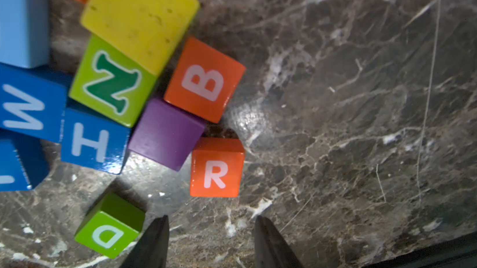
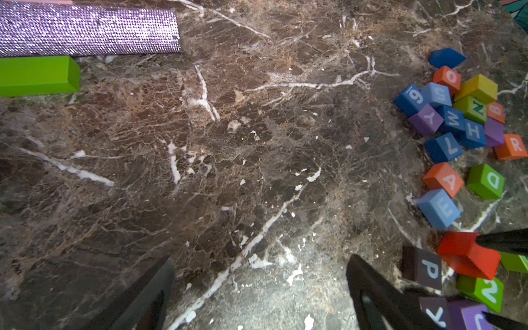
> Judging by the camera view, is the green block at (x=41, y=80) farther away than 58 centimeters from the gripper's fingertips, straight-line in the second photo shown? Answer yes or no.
No.
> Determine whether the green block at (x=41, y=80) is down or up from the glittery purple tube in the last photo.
Down.
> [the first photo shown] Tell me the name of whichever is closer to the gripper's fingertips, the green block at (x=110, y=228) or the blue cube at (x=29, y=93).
The green block.
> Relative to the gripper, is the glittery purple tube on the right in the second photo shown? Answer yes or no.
No.
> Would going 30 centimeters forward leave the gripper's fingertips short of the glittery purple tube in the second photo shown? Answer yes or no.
No.
